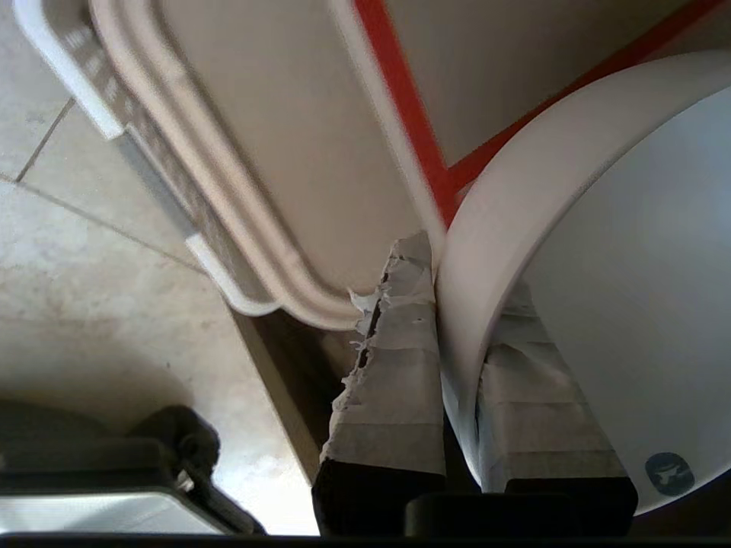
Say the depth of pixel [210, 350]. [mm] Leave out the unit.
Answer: 713
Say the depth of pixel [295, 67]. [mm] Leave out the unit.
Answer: 237
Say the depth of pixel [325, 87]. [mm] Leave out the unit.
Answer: 244
